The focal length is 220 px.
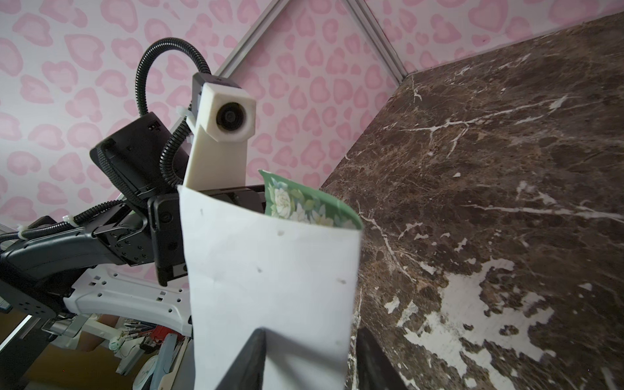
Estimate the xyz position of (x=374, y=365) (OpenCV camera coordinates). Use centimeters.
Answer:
(1.9, 4.9, 6.9)

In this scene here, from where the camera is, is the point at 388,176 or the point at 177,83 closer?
the point at 388,176

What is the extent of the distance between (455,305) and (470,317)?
0.017 metres

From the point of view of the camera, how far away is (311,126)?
71.7 cm

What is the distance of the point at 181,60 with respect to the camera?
22.53 inches

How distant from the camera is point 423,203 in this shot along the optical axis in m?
0.367

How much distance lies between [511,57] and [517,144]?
0.713 feet

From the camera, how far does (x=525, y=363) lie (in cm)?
19.3

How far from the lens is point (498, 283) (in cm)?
23.8

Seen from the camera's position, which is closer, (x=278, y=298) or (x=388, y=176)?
(x=278, y=298)

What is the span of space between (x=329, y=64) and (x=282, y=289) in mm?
734

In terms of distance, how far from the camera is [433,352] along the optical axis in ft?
0.799

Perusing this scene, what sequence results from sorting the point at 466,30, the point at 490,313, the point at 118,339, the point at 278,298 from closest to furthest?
the point at 278,298 < the point at 490,313 < the point at 466,30 < the point at 118,339

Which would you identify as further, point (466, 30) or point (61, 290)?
point (466, 30)

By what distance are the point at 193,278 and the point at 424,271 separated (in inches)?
11.57

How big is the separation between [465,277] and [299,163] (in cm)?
55.3

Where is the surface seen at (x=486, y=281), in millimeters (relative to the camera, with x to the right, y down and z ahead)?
(191, 89, 246)

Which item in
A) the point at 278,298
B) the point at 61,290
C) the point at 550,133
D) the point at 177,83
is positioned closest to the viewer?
the point at 278,298

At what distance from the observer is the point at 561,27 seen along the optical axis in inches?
14.89

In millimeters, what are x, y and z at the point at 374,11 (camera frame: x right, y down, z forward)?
(179, -498, 645)

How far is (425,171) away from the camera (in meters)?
0.405

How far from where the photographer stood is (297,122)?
0.702 m

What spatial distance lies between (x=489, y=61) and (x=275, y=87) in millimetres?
512
